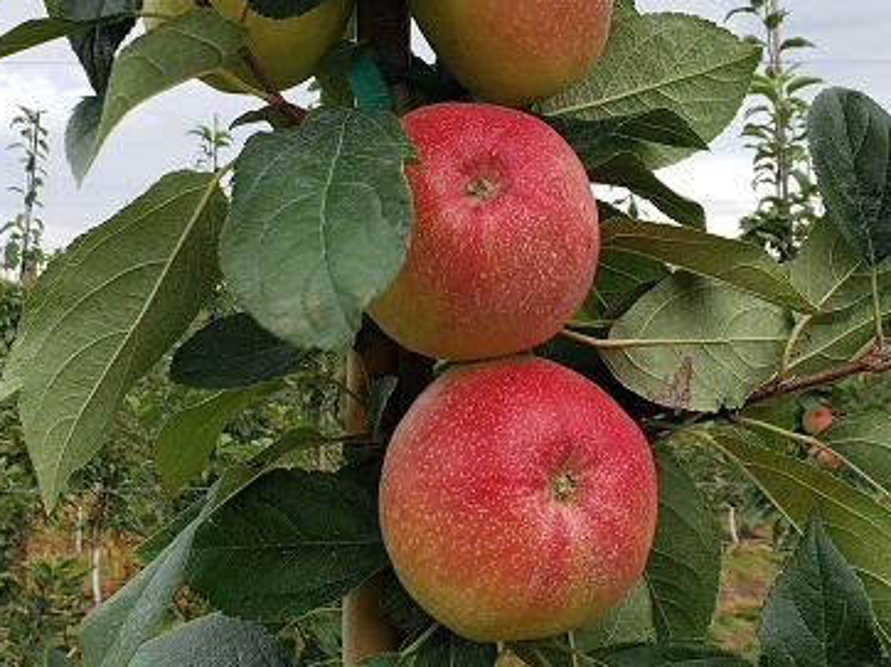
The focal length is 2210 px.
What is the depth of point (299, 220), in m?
0.569
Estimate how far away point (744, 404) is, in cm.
70.0
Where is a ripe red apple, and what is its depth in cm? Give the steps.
Pixel: (518, 500)
Edge pixels: (505, 358), (530, 638)
Apparent size = √((530 − 505)² + (638 − 358)²) = 281 px
True size ≈ 7.8 cm
Distance = focal length × true size / apparent size = 2210 × 7.8 / 281 = 61.3 cm
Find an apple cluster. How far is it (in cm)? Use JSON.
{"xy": [488, 168], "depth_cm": 61.4}
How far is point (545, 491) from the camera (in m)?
0.611
